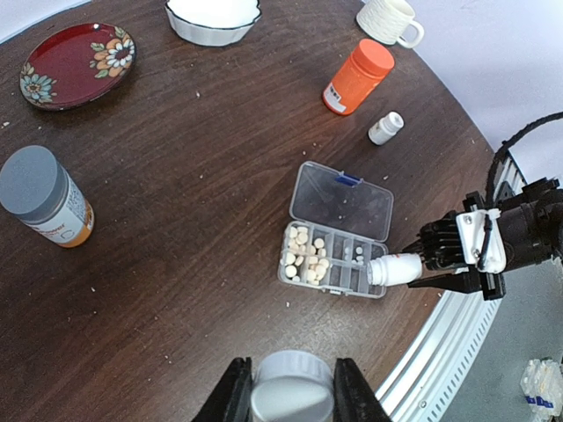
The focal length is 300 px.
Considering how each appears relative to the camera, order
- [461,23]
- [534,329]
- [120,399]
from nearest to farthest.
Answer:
1. [120,399]
2. [534,329]
3. [461,23]

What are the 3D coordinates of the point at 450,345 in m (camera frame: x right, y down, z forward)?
(0.232, 0.182, 0.358)

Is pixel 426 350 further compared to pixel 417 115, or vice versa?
pixel 417 115

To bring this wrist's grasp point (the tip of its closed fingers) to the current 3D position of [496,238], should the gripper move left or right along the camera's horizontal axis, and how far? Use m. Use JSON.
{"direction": "right", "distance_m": 0.154}

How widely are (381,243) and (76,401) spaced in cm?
37.5

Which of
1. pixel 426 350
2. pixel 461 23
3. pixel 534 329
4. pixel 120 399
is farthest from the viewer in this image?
pixel 461 23

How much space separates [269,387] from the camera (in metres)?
0.084

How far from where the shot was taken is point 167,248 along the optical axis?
270 millimetres

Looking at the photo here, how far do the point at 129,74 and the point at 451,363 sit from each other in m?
0.586

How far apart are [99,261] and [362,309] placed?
11.28 inches

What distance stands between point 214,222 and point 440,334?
13.11 inches

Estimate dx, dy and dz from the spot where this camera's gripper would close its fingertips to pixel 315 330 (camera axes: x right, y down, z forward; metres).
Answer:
(0.026, 0.064, 0.207)

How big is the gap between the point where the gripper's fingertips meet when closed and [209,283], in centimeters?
19.9

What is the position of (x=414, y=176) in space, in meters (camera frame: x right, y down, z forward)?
(0.191, -0.067, 0.424)

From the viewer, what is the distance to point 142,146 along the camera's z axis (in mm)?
289

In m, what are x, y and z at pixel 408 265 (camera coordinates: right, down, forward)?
(0.122, 0.047, 0.287)

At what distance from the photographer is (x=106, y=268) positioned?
243mm

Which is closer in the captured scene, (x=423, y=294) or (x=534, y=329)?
(x=423, y=294)

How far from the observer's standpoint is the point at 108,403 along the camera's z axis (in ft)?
0.670

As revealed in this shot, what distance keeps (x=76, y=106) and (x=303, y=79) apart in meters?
0.309

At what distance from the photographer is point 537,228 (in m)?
0.193

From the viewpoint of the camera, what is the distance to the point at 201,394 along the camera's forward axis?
240 mm

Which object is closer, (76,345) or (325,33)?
(76,345)

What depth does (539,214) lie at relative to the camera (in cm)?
19.3

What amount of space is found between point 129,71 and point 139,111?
6.9cm

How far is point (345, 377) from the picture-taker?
80mm

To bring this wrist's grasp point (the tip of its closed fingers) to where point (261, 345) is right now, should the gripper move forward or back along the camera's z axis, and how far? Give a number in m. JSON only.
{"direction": "forward", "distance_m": 0.182}
